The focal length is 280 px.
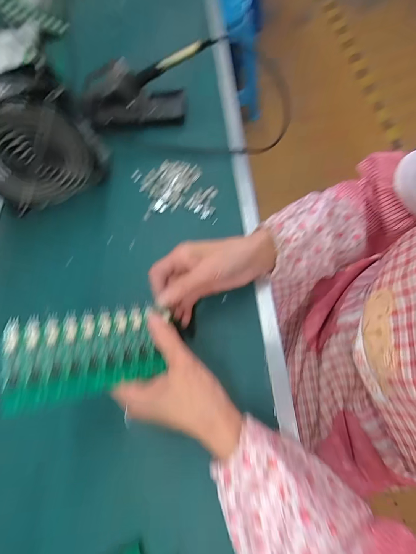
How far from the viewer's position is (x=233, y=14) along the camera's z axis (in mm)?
1183

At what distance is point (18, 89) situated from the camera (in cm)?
29.8

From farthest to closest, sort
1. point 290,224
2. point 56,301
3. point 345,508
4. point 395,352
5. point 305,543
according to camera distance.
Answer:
1. point 56,301
2. point 290,224
3. point 395,352
4. point 345,508
5. point 305,543

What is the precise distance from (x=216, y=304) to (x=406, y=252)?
20.7cm

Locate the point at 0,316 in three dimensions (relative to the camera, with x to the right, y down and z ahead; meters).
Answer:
(-0.273, 0.052, 0.364)

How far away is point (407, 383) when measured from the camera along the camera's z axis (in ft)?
0.794

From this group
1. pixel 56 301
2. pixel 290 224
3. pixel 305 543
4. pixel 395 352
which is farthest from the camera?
pixel 56 301

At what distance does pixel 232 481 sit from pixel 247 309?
0.581 ft

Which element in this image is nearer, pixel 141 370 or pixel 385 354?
pixel 141 370

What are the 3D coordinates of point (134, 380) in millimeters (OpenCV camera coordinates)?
(-63, 90, 240)

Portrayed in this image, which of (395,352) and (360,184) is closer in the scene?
(395,352)

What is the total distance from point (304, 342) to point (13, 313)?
429 millimetres

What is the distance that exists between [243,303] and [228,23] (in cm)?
139.1

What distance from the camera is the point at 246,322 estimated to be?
341 mm

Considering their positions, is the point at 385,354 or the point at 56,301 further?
the point at 56,301

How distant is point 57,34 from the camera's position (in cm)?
60.1

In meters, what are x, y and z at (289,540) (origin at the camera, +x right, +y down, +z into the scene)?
(0.056, 0.181, 0.191)

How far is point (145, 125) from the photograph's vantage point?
0.465m

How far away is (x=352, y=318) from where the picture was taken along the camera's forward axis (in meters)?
0.390

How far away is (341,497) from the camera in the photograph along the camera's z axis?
8.93 inches

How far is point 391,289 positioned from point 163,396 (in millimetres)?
244

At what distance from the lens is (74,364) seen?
0.228 meters

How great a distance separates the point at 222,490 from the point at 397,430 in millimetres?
194
